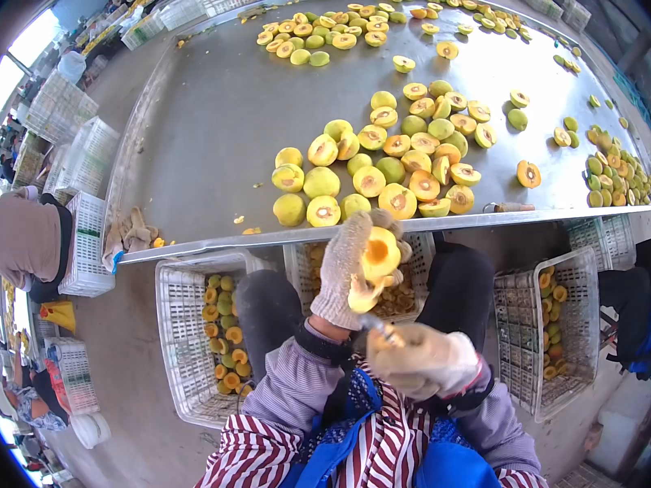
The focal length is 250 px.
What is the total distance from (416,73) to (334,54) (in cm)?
24.4

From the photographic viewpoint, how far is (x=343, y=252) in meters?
0.259

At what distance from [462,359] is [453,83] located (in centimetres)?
66.5

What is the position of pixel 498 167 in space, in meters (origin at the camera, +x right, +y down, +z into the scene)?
(0.400, -0.179, 0.458)

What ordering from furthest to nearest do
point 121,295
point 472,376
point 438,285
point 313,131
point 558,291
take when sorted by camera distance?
point 121,295
point 558,291
point 313,131
point 438,285
point 472,376

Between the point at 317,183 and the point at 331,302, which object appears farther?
the point at 317,183

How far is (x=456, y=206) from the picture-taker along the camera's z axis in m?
0.428

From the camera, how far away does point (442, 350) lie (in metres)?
0.207

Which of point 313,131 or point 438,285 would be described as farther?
point 313,131

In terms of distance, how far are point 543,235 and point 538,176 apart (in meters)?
0.607

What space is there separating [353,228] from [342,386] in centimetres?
26.7

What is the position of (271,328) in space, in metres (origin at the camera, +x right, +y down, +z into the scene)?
(-0.088, 0.137, 0.384)

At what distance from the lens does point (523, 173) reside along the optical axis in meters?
0.414

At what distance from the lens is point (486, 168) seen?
46.2 centimetres

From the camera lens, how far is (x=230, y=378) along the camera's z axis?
0.784 meters

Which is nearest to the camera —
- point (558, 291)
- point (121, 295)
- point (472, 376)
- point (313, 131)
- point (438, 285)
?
point (472, 376)

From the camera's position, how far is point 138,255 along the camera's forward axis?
47.2 centimetres

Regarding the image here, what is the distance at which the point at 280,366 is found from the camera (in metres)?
0.259

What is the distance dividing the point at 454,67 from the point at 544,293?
886mm

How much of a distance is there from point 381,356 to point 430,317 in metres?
0.261

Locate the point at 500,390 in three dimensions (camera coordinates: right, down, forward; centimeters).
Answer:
(22.9, 19.3, 22.5)

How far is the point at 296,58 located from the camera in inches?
22.51

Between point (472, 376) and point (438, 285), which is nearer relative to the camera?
point (472, 376)
